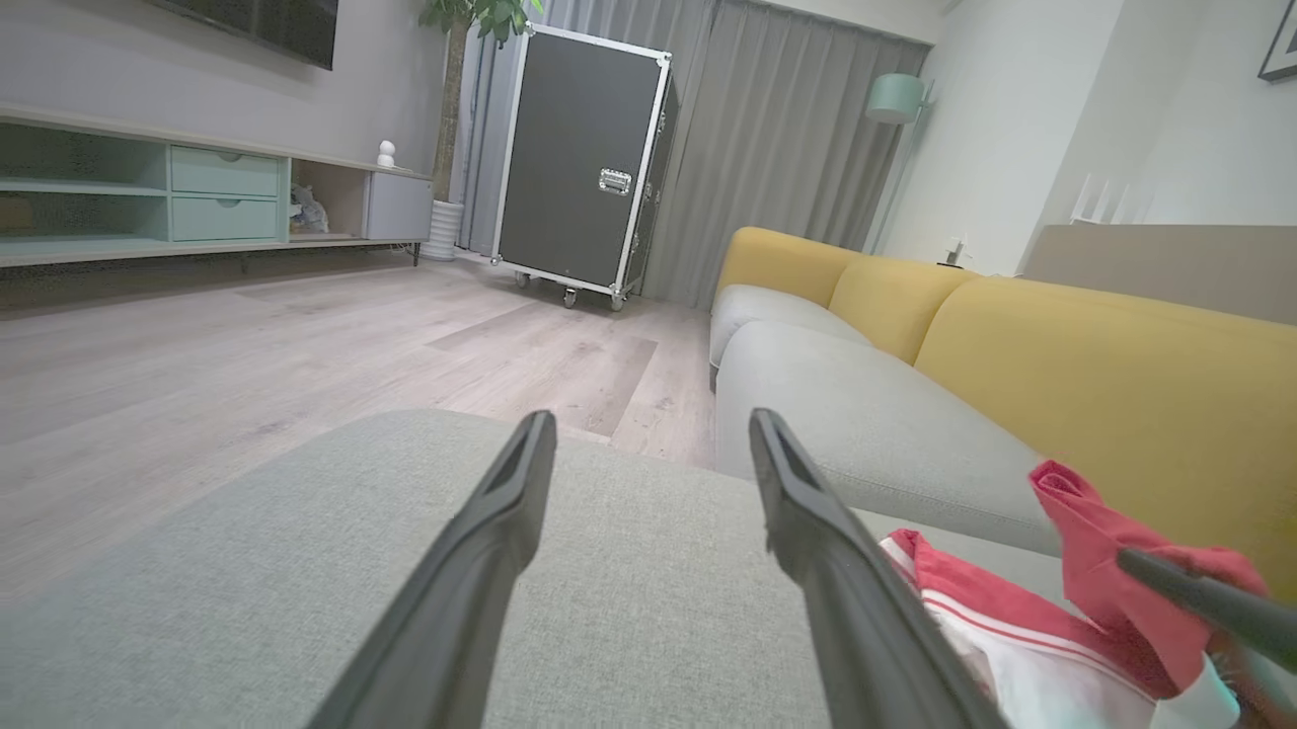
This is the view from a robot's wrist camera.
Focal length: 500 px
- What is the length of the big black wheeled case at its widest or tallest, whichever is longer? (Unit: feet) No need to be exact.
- 4 ft.
